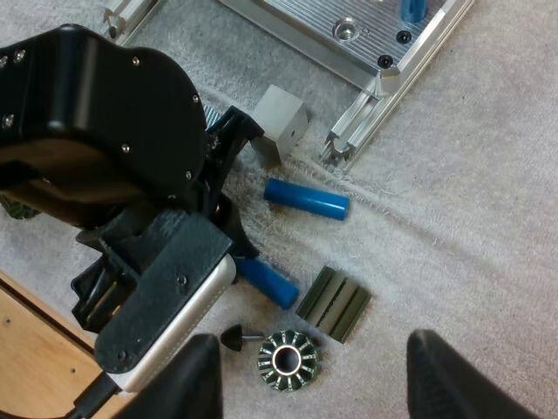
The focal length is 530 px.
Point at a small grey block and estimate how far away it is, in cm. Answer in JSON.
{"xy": [281, 122], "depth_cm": 38.9}
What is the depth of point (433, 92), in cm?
41.9
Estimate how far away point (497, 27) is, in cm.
42.3
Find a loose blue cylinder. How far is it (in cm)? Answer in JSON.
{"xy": [305, 199], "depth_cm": 39.9}
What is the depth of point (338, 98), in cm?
43.0
